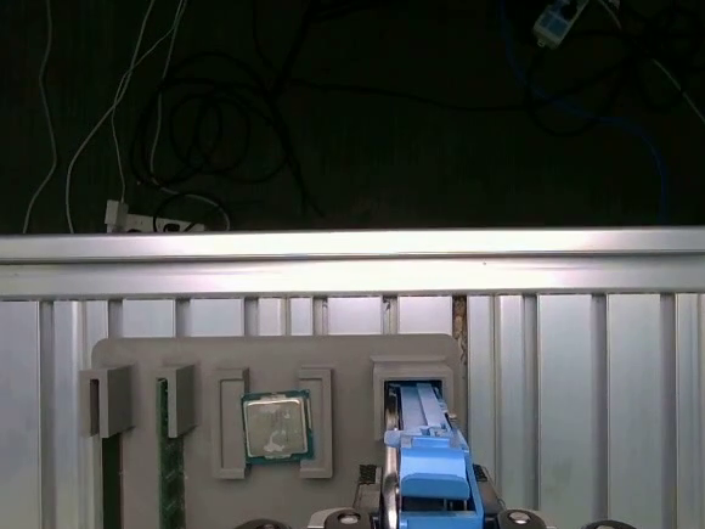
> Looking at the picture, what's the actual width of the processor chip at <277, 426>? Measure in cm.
3.7 cm
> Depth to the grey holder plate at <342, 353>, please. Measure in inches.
10.6 in
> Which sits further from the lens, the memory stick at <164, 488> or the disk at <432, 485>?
the memory stick
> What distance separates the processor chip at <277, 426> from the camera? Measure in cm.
25.7 cm
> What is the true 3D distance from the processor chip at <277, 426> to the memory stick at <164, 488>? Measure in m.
0.065 m
